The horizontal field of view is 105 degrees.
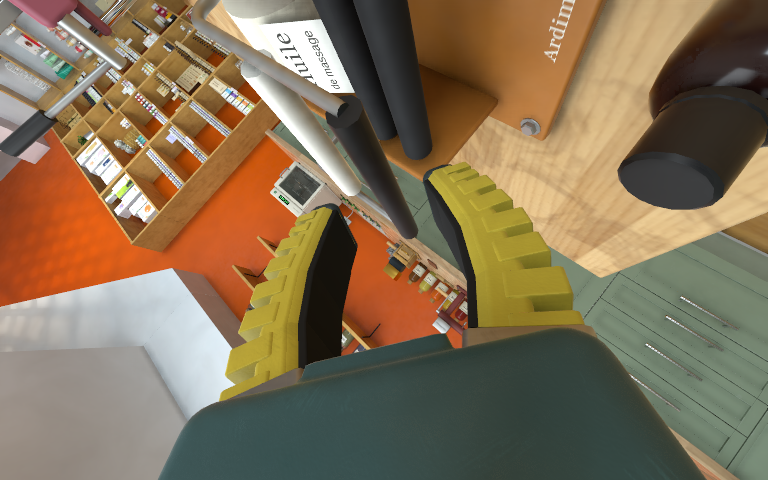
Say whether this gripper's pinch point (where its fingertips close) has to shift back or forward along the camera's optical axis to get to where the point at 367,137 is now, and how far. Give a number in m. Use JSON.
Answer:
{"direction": "back", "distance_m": 0.031}

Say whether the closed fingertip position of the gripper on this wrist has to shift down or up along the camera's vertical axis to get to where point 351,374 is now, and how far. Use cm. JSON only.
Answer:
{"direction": "down", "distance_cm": 3.5}

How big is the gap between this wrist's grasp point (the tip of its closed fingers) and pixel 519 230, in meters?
0.07

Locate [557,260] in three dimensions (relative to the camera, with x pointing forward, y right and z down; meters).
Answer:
(1.419, 0.836, 0.099)

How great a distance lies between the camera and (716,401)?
1134mm

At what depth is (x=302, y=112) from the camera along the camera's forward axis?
153mm

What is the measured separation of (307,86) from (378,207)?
0.429 ft

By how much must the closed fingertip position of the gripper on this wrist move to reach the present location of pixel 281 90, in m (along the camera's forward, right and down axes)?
(-0.003, -0.050, -0.059)

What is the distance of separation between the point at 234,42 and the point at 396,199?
0.10 m

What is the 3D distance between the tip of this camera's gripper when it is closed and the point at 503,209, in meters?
0.06

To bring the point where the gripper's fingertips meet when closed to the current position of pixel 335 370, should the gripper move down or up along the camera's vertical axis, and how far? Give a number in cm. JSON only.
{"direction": "down", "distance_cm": 3.7}

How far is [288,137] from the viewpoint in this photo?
2.08 m

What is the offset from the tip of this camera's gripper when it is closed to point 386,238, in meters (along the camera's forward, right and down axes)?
(2.157, 0.018, -0.001)

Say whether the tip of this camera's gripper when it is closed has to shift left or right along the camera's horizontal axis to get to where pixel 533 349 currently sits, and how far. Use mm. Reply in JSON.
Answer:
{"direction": "right", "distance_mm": 21}

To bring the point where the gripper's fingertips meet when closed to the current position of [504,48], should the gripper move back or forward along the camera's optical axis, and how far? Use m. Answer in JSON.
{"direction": "forward", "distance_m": 0.061}

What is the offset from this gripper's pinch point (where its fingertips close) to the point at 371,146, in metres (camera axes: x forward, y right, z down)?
(-0.027, -0.007, -0.025)

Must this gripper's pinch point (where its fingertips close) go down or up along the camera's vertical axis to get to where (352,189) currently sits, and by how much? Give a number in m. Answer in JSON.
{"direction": "up", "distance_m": 0.028}

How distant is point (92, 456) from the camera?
1442mm

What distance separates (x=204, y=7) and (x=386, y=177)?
0.12 meters

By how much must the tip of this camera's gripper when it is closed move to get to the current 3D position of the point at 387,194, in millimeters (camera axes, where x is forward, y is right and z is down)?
(9, 0, -12)
